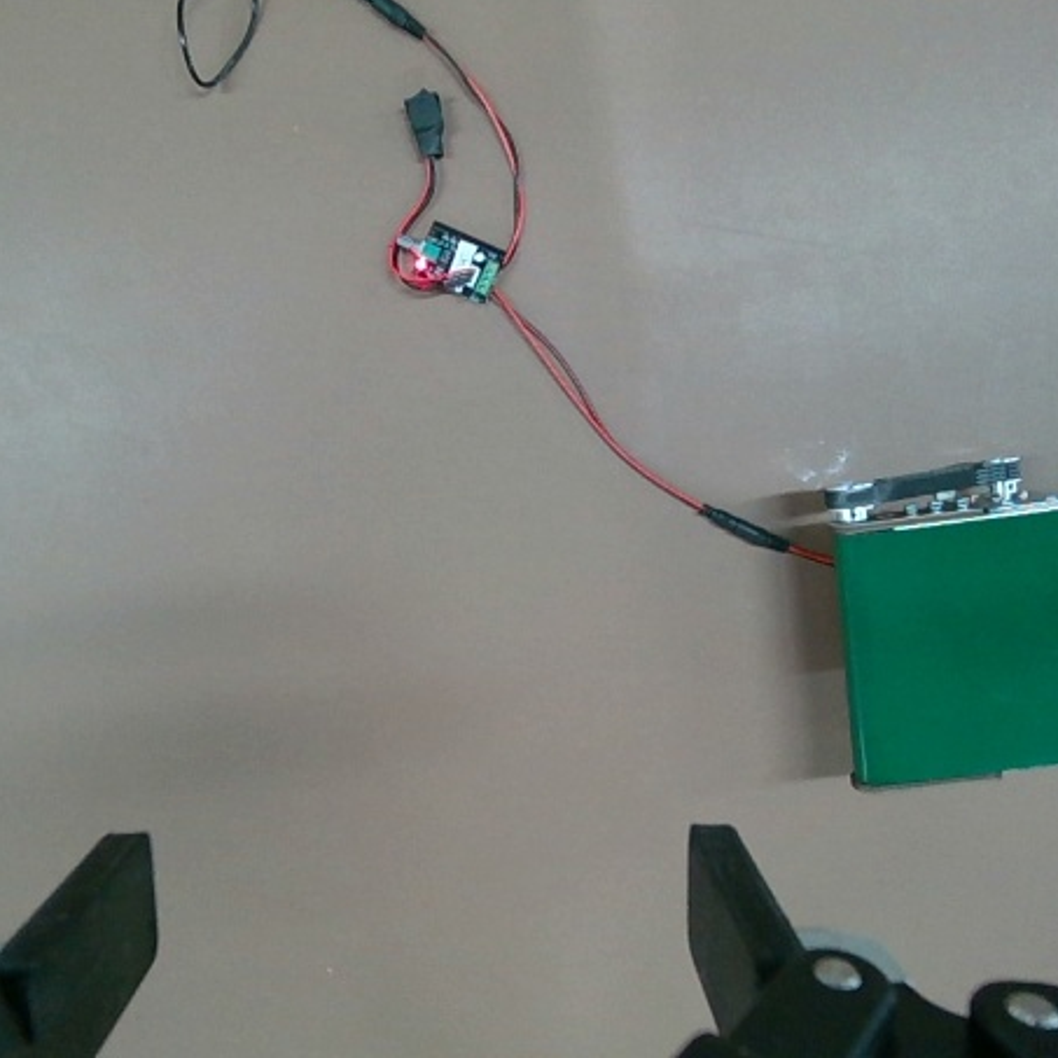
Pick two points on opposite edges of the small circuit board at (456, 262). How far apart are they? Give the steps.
Real size ≈ 4.8 cm
Edge pixels: (423, 247), (496, 280)
Size in pixels = √((496 - 423)² + (280 - 247)²) = 80 px
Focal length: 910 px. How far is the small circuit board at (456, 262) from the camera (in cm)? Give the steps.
Distance = focal length × real size / size in pixels = 910 × 4.8 / 80 = 54.6 cm
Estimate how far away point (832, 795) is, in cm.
59.1
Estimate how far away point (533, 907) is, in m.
0.608
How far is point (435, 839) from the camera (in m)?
0.605
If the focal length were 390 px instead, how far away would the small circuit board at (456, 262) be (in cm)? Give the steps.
Distance = focal length × real size / size in pixels = 390 × 4.8 / 80 = 23.4 cm
